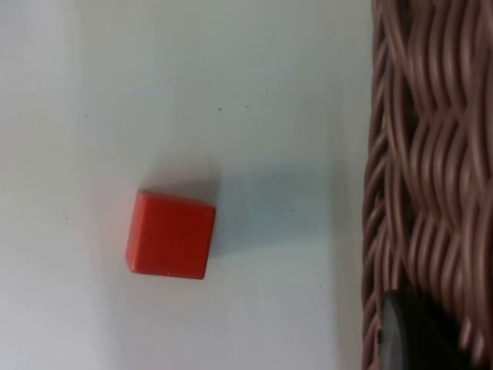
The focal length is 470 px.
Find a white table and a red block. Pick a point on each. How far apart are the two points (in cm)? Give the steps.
White table: at (232, 93), depth ≈ 21.2 cm
Red block: at (170, 234), depth ≈ 18.5 cm
Gap in the image plane ≈ 6.5 cm
Depth gap = 21.2 - 18.5 = 2.7 cm
Distance = √(gap in the image plane² + depth gap²) = √(6.5² + 2.7²) = 7.0 cm
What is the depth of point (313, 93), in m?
0.23
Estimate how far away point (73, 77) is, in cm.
18.9
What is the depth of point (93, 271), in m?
0.20
